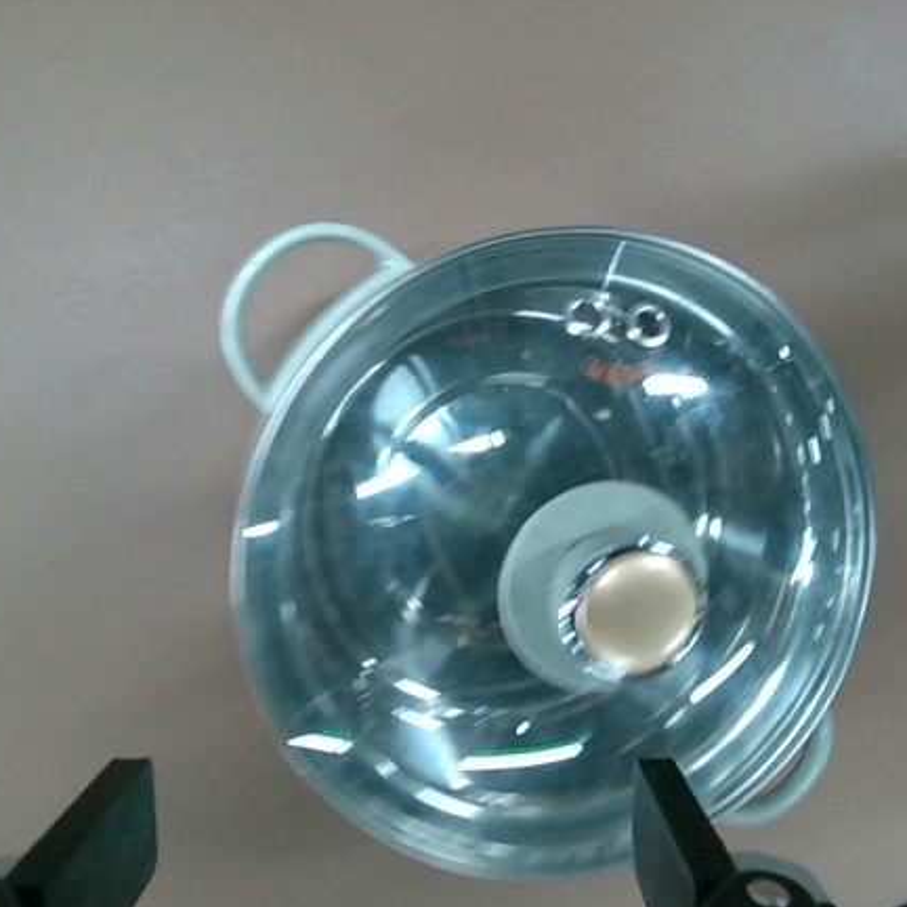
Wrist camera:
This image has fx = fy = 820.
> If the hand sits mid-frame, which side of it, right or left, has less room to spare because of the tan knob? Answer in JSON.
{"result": "right"}
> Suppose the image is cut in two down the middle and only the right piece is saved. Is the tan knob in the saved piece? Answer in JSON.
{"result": "yes"}
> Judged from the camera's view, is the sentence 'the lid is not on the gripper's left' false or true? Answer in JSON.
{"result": "true"}
